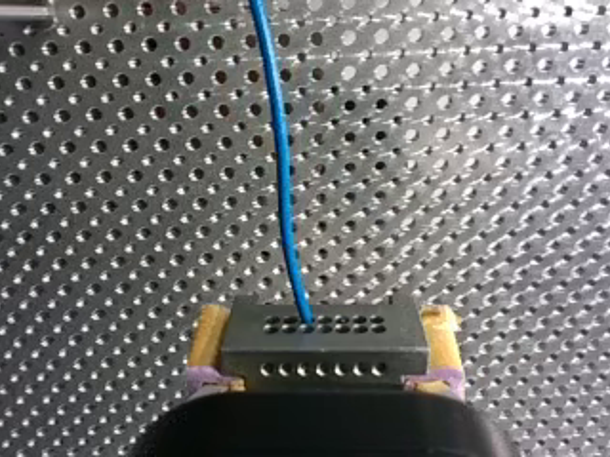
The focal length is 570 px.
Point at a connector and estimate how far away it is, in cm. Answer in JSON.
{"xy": [323, 334], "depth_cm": 11.7}
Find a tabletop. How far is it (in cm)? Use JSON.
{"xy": [559, 191], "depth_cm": 38.6}
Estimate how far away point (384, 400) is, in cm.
8.2
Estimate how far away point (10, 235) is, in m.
0.388
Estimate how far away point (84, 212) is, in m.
0.384
